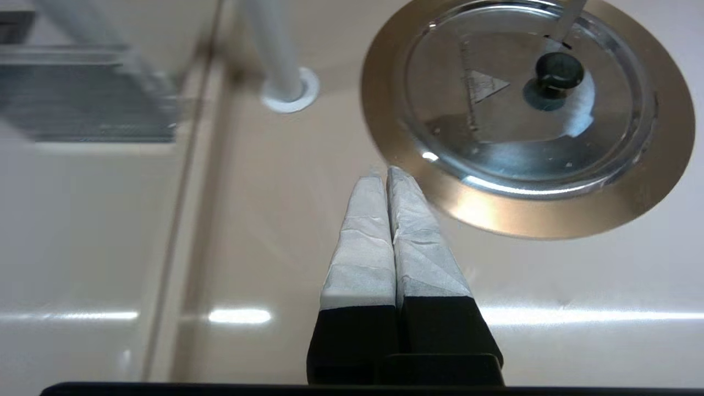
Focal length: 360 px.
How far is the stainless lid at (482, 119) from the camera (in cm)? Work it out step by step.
Physical span ≈ 30.1 cm
Opposite edges: (367, 119), (693, 119)
Span in pixels = 693 − 367 = 326 px
Distance = focal length × physical span ÷ span in pixels = 360 × 30.1 ÷ 326 = 33.2 cm
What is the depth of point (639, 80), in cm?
34.5
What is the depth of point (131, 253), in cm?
30.0
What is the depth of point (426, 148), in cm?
32.7
